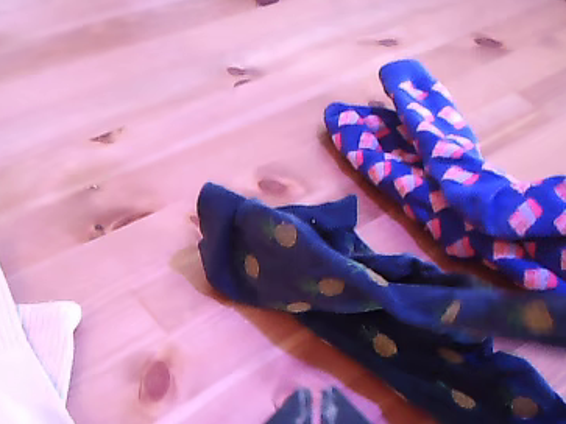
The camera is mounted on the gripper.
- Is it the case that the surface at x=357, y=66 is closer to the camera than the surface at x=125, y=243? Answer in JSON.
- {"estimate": false}
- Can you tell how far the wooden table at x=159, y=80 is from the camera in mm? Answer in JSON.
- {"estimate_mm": 618}
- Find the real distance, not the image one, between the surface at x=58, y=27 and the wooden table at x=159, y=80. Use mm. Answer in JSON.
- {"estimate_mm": 114}
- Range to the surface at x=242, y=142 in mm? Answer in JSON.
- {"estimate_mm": 572}
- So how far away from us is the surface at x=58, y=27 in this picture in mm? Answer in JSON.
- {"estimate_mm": 652}
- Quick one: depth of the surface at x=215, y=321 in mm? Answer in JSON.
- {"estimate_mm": 445}
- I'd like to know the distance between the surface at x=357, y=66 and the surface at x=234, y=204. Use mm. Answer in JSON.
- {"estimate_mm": 301}
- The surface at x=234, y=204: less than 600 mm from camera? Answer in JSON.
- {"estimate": true}
